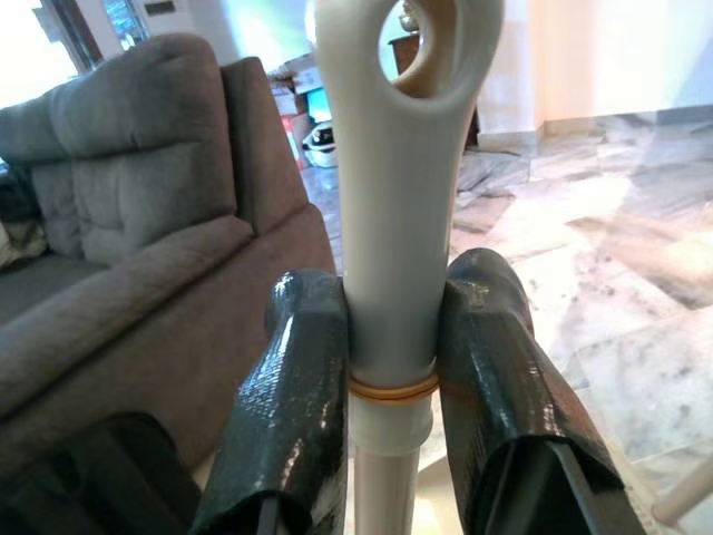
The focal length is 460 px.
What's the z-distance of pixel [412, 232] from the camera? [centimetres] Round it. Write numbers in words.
Seven centimetres.
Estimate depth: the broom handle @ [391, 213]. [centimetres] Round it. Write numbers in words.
Seven centimetres.
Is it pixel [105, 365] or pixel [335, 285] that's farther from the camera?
Pixel [105, 365].
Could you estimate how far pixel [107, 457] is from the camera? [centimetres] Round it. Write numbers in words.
Seventy-eight centimetres.
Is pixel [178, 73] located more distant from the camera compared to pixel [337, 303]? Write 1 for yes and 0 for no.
1
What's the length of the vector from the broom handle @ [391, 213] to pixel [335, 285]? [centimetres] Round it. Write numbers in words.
Two centimetres.
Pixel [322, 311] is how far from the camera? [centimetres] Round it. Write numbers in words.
Eight centimetres.
